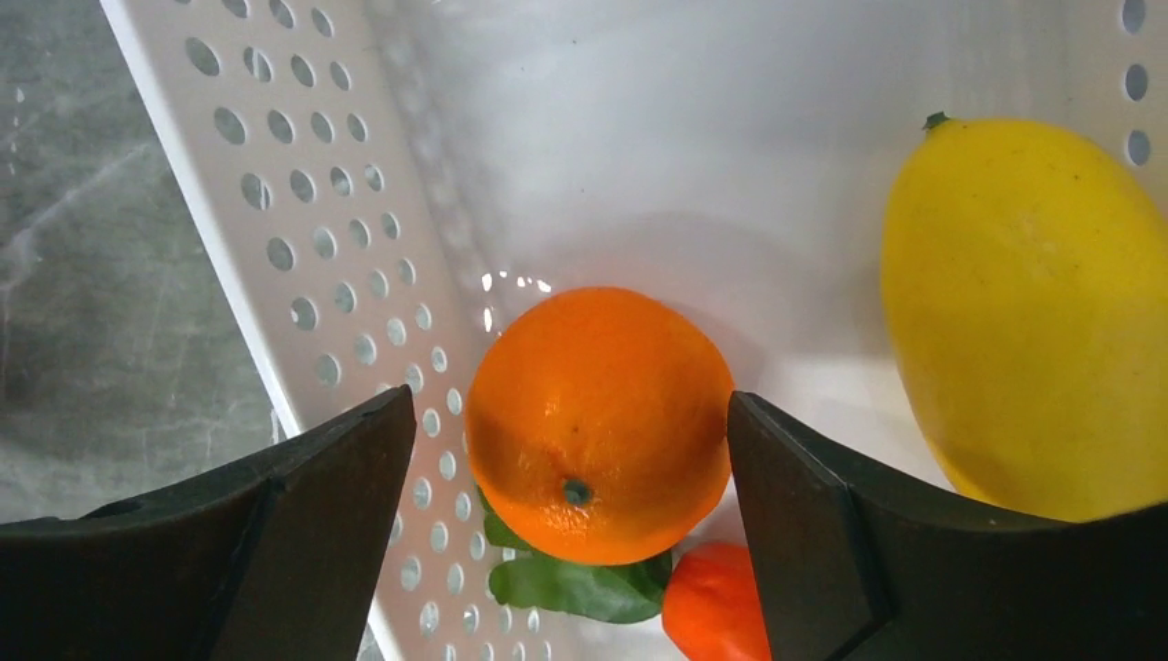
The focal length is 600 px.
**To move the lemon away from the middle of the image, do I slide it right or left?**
Right

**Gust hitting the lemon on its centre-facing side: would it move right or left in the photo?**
Right

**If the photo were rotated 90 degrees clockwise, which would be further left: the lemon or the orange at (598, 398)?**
The orange

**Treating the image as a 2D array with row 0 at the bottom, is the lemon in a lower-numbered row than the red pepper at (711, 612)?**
No

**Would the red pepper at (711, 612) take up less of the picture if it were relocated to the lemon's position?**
No

